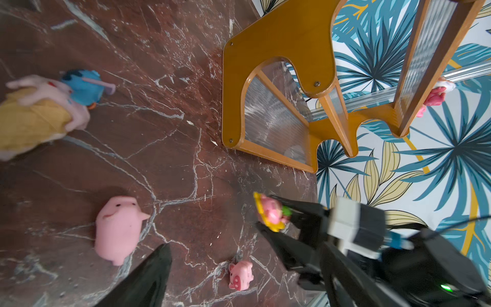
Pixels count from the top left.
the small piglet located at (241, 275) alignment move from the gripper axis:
0.6 cm to the left, then 16.7 cm down.
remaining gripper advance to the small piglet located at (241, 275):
8.1 cm.
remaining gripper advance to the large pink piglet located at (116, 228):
3.4 cm.
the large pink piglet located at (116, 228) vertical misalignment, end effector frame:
2.3 cm down.
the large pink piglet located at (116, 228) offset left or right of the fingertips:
10.2 cm to the left.
